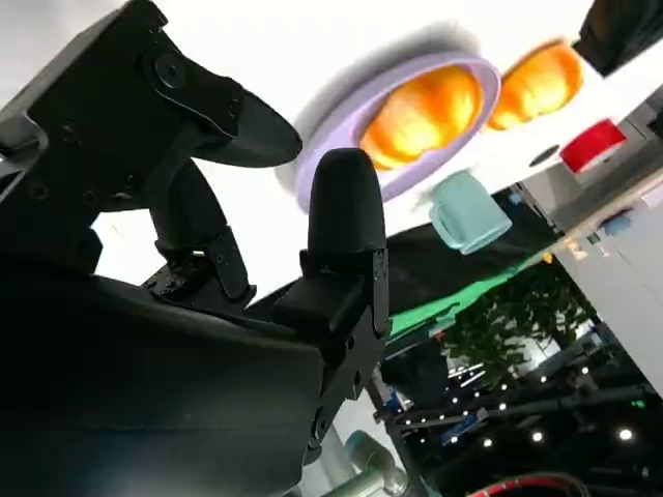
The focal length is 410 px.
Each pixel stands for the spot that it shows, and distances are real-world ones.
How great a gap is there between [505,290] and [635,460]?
200.5cm

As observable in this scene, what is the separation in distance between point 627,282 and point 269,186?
2.458 metres

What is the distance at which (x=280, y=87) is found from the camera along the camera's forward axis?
0.245m

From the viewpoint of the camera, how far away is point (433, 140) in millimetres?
308

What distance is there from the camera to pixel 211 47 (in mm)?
197

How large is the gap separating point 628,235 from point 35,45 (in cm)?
249.1

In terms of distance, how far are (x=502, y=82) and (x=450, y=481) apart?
531.7cm

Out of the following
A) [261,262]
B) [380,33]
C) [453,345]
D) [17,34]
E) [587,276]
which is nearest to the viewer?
[17,34]

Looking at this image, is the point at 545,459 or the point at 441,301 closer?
the point at 441,301

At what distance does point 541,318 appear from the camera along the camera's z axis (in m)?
3.775

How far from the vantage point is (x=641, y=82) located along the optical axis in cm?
60.0

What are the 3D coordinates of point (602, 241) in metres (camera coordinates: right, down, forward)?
(1.466, -0.059, 2.182)

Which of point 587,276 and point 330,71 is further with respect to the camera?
point 587,276

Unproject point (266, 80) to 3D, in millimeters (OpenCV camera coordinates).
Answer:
(-38, -100, 234)

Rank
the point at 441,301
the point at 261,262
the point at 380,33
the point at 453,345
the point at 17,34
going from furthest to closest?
the point at 453,345 > the point at 441,301 > the point at 261,262 > the point at 380,33 > the point at 17,34

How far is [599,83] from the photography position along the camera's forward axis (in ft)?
1.706

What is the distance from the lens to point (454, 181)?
551 millimetres

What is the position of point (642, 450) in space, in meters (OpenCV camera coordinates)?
(2.916, 1.867, 3.776)

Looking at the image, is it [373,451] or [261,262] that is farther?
[373,451]

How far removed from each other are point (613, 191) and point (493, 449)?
369.6cm

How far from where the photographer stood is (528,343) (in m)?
4.163

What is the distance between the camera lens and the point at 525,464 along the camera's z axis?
435.8cm

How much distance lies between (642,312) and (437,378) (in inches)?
57.95
